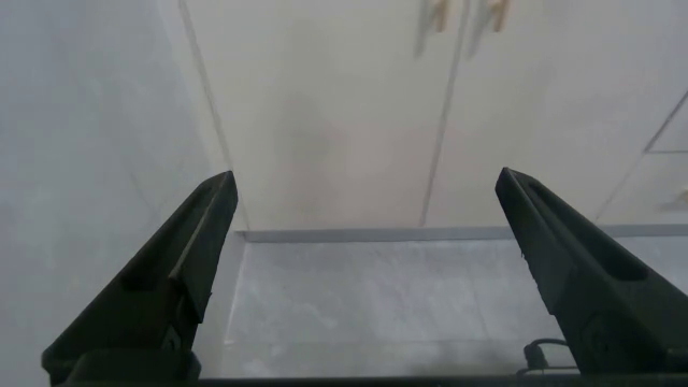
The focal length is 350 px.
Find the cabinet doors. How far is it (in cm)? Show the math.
Location: (355, 108)
Edge pixels: (220, 115), (442, 115)
Apparent span = 442 - 220 = 222 px
True span: about 37.9 cm
Distance from the camera = focal length * true span / apparent span = 350 * 37.9 / 222 = 59.8 cm
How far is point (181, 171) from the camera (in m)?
0.54
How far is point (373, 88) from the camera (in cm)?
56.9
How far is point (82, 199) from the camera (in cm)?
34.9
